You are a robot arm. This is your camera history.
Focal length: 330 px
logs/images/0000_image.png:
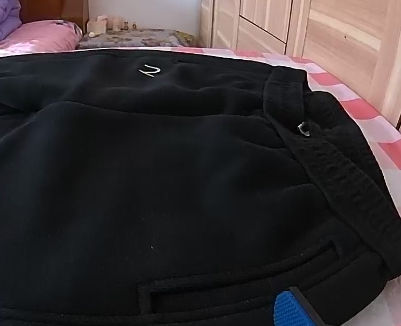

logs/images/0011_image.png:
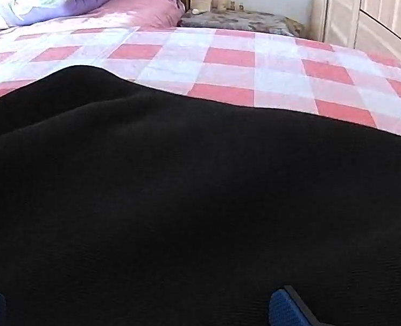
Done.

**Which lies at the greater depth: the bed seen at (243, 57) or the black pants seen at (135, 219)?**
The more distant is the bed.

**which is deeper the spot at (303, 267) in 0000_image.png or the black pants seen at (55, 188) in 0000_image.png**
Farther: the black pants seen at (55, 188) in 0000_image.png

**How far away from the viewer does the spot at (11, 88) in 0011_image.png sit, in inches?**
The depth is 12.4 inches.

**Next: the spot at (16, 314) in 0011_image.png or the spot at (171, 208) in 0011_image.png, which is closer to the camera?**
The spot at (16, 314) in 0011_image.png sits closer.

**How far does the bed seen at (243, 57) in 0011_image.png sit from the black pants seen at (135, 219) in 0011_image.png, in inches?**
11.2 inches

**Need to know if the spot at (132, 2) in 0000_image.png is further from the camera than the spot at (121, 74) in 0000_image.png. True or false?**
true

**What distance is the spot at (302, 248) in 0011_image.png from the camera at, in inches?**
The depth is 5.4 inches.

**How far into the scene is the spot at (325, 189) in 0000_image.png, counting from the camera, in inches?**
Somewhere near 9.0 inches.

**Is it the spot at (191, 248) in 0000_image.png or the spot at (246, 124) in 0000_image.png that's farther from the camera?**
The spot at (246, 124) in 0000_image.png, I'd say.

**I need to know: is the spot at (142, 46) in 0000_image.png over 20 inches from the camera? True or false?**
true

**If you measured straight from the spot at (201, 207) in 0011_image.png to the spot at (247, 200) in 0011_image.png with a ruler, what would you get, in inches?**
About 0.9 inches, straight-line.

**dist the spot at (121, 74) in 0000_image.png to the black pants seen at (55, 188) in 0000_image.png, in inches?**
They're about 9.3 inches apart.

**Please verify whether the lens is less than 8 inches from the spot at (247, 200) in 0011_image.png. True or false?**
true

